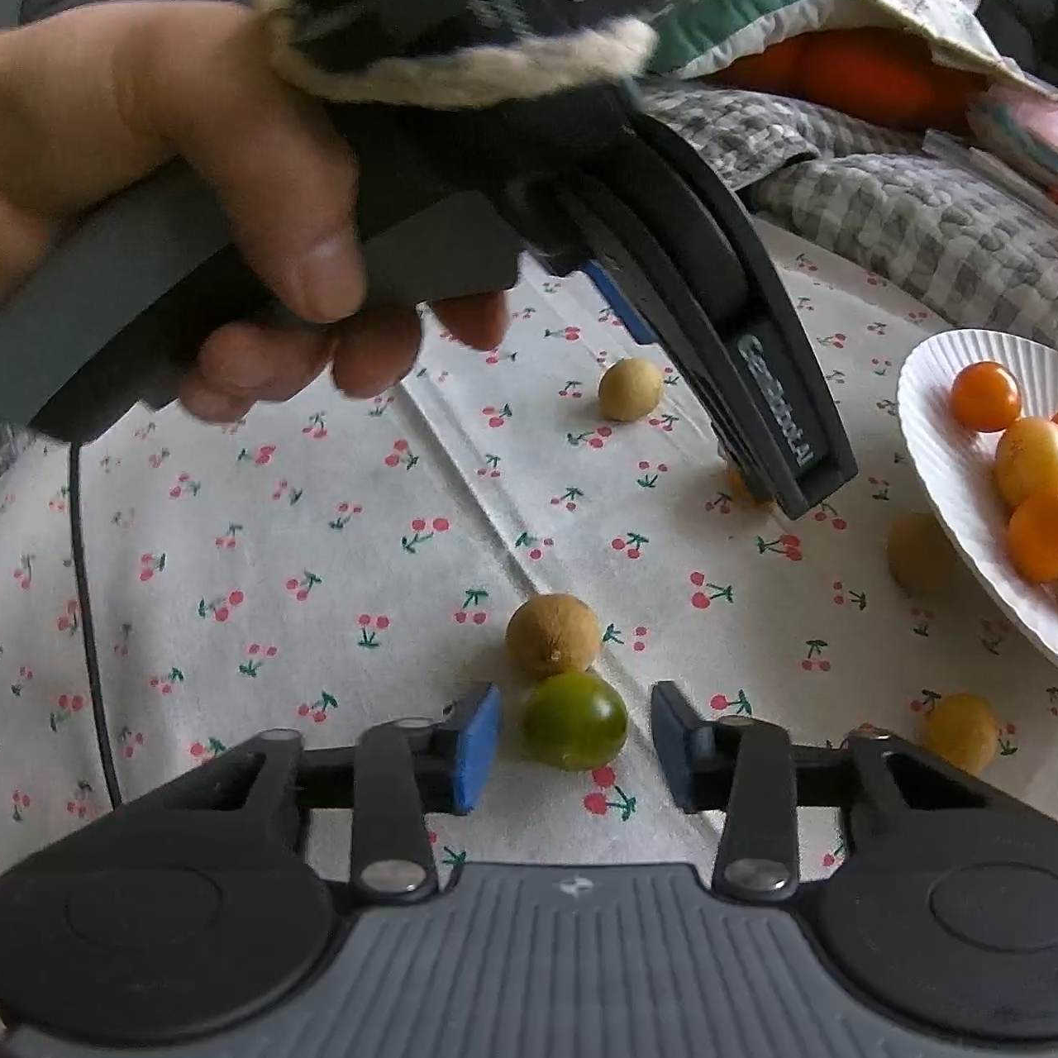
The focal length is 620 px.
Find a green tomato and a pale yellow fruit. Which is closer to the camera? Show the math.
Green tomato: pixel (576, 721), depth ≈ 15.4 cm
Pale yellow fruit: pixel (631, 385), depth ≈ 23.8 cm
Compare the depths: 15.4 < 23.8
Answer: green tomato
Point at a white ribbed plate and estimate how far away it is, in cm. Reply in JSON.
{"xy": [952, 467], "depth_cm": 20.3}
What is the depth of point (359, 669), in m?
0.181
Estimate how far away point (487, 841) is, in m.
0.151
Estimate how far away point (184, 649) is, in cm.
18.0
